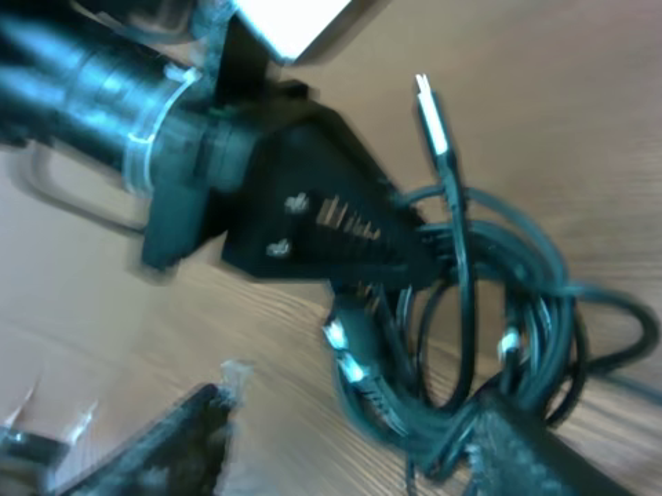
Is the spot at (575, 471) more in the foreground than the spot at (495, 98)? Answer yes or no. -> Yes.
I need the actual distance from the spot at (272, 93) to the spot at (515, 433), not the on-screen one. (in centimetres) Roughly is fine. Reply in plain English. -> Approximately 14 centimetres.
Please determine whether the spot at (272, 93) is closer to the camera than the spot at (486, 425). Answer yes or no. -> No.
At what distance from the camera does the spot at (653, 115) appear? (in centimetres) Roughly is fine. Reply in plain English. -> It's 28 centimetres away.
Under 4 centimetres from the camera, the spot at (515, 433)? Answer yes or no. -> No.
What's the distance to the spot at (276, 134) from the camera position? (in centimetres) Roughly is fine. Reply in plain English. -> It's roughly 15 centimetres from the lens.
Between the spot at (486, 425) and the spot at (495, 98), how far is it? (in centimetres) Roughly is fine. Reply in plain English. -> approx 41 centimetres
